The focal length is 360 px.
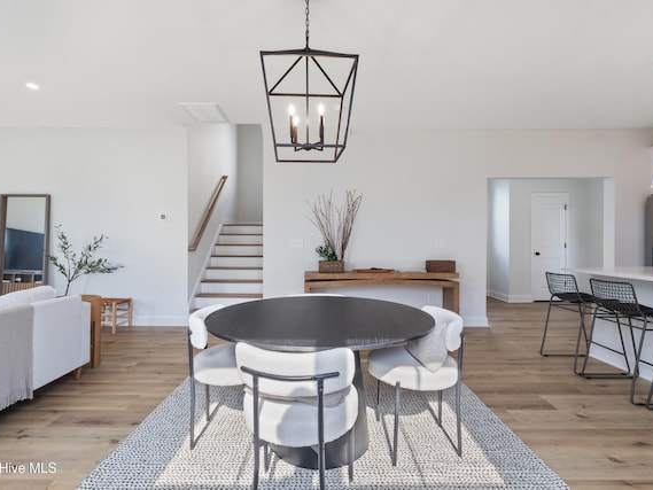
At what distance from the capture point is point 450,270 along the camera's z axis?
15.0 feet

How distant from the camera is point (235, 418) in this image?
233cm

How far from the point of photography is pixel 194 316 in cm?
203

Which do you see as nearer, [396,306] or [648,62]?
[396,306]

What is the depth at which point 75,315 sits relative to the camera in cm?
287

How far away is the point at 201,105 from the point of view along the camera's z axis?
13.0 feet

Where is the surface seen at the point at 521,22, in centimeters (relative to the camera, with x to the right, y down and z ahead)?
(132, -151, 249)

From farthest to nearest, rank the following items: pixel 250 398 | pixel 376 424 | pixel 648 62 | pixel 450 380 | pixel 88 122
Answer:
pixel 88 122
pixel 648 62
pixel 376 424
pixel 450 380
pixel 250 398

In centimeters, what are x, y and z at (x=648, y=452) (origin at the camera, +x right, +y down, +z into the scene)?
(176, 113, 201)

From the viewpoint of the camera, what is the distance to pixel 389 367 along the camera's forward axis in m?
1.95

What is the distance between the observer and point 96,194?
189 inches

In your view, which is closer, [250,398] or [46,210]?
[250,398]

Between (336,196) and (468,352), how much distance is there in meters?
2.46

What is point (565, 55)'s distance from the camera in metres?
2.93

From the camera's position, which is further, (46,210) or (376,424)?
(46,210)

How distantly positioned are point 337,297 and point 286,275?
90.2 inches

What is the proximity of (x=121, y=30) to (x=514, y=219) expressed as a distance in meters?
6.67

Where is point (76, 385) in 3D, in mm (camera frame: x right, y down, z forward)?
(-1994, 1116, 2857)

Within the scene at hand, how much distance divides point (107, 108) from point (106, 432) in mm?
3460

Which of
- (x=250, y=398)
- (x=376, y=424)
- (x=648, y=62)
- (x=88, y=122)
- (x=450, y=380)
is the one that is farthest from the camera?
(x=88, y=122)

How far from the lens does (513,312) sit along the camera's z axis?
5.83m

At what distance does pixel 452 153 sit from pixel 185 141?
11.7ft

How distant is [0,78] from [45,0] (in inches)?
65.2
